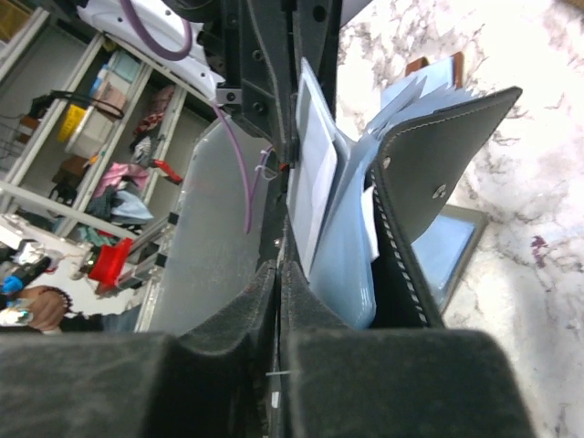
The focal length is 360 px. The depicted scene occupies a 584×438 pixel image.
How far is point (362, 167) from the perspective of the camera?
0.386ft

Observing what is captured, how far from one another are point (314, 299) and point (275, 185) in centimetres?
50.6

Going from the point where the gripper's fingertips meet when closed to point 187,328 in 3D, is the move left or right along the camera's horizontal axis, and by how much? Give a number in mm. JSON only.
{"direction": "left", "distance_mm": 184}

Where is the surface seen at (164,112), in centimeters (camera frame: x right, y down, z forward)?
(-102.8, -86.0, 280.8)

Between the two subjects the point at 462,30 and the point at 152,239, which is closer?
the point at 462,30

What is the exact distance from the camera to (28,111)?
2059 millimetres

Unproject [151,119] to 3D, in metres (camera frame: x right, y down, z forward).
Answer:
(-1.147, -0.810, 2.834)

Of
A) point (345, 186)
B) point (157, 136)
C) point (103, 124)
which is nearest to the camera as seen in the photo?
point (345, 186)

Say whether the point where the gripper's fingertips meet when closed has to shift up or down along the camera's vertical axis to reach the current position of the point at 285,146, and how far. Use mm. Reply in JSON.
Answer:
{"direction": "up", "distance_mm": 55}

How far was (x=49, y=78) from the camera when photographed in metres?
2.206

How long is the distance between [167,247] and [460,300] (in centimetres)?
75.3

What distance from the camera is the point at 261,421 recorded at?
0.075 meters

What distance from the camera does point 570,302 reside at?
231 mm

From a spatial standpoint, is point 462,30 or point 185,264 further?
point 185,264

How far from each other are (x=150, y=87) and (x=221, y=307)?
2.862 meters

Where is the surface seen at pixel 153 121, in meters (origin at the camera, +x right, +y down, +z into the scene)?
(-1.120, -0.792, 2.823)

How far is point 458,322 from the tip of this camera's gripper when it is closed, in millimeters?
198

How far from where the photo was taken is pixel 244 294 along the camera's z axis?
10.5 cm

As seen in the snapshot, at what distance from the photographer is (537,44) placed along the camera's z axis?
0.330 metres

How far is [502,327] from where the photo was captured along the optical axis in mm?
256

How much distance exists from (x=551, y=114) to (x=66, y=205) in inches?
91.55

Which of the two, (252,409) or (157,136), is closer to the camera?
(252,409)

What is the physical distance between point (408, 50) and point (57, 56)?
2.617 m

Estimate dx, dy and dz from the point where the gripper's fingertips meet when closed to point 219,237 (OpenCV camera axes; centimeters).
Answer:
(-13.8, 1.1, 53.3)

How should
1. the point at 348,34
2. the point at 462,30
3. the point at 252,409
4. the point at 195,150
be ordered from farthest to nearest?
the point at 195,150
the point at 348,34
the point at 462,30
the point at 252,409

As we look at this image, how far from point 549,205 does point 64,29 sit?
301.4cm

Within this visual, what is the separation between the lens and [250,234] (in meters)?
0.594
